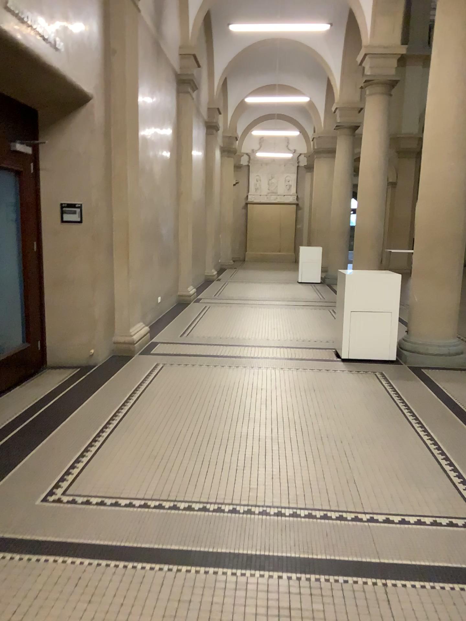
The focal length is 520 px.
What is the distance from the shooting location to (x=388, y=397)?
4.52 metres

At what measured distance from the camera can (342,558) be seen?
2.34m

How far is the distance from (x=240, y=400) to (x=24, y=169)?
9.51 ft

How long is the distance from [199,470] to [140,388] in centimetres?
171

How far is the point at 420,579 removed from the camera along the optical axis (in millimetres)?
2219

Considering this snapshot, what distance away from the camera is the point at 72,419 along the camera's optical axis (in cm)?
394

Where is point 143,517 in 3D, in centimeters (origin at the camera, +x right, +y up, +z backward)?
(-46, -106, -263)

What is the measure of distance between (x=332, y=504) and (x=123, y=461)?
4.33 ft

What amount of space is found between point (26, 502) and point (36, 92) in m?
3.42

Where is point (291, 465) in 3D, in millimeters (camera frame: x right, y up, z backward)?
(358, -983, -3227)

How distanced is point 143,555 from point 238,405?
6.71 feet

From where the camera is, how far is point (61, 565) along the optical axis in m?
2.27

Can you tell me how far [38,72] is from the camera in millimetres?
4074

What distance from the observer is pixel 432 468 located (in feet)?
10.6

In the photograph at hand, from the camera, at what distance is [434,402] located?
4.39m

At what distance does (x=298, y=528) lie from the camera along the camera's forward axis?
2553 millimetres

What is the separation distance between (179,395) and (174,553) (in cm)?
221

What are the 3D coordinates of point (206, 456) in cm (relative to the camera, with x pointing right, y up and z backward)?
(-18, -96, -335)
